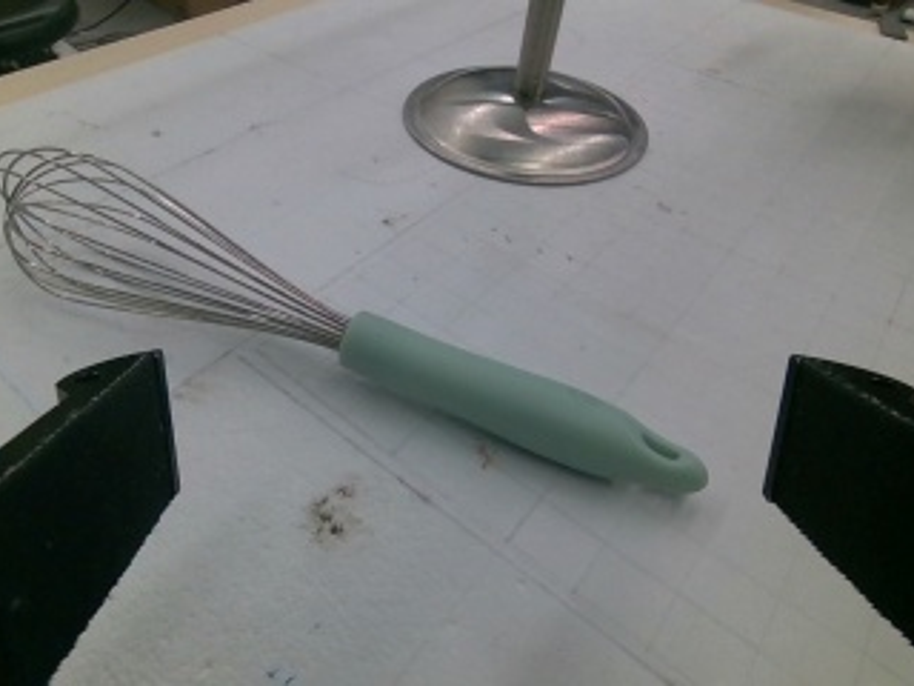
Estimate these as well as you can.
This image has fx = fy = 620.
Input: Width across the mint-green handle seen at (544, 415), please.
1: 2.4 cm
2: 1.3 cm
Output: 1
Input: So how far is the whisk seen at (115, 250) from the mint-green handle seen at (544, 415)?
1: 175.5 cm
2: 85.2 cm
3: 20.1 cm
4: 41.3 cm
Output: 3
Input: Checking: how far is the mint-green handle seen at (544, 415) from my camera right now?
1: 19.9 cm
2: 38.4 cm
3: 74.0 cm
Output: 1
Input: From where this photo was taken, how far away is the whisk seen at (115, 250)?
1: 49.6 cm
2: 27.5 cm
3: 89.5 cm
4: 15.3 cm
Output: 2
